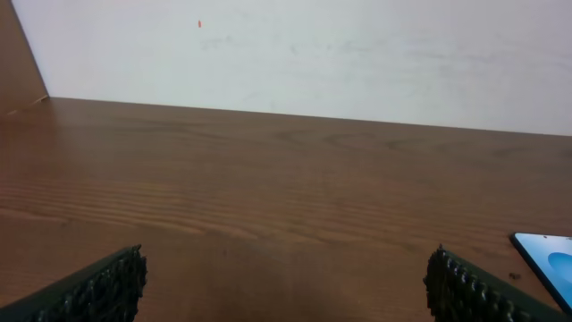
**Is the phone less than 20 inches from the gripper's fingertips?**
yep

